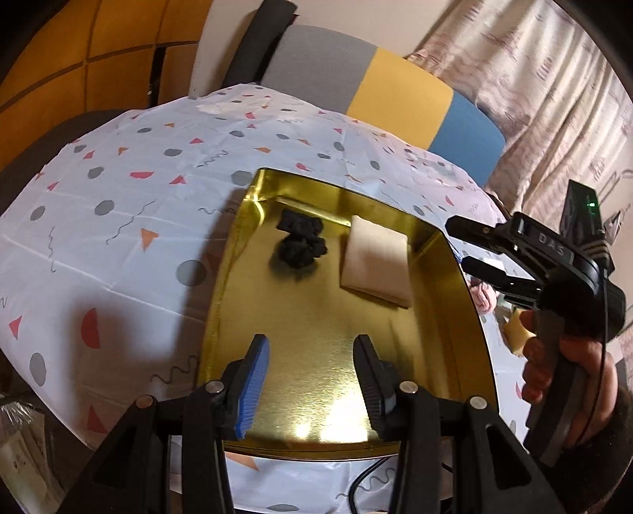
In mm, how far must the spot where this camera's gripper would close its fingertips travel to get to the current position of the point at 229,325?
93

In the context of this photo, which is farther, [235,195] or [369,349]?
[235,195]

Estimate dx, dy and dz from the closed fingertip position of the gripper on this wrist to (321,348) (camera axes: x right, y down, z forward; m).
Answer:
(0.010, 0.030, 0.081)

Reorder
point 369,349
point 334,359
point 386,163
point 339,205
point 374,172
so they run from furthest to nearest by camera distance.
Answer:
point 386,163, point 374,172, point 339,205, point 334,359, point 369,349

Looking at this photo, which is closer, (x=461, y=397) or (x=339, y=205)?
(x=461, y=397)

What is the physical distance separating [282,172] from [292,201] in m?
0.046

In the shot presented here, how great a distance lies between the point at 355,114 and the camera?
2.704 ft

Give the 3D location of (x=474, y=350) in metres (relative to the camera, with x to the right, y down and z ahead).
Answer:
(0.192, 0.088, 0.229)

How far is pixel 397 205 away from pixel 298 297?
312 millimetres

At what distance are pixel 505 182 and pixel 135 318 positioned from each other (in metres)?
1.593

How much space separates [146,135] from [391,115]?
35.30 inches

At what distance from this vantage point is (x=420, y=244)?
0.355 meters

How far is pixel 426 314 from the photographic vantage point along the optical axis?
0.938 feet

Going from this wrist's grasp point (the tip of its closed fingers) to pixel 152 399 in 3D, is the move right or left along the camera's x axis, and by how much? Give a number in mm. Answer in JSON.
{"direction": "left", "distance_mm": 57}

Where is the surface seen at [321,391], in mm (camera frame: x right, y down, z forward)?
(8, 96, 186)

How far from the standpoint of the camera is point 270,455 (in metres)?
0.102

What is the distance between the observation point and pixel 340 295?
25.3 cm

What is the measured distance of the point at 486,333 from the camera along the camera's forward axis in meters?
0.327

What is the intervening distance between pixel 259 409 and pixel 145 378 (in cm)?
9.4

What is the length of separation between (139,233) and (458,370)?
40.4 cm

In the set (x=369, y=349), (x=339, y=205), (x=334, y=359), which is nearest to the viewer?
(x=369, y=349)

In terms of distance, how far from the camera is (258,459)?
14.1 cm

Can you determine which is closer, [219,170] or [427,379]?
[427,379]

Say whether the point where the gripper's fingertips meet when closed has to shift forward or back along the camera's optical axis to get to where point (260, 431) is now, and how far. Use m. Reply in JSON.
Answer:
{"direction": "forward", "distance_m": 0.021}

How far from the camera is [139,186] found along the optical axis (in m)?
0.250

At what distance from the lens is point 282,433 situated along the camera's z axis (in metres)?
0.156

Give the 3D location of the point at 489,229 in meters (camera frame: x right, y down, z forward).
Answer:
(0.134, -0.035, 0.143)
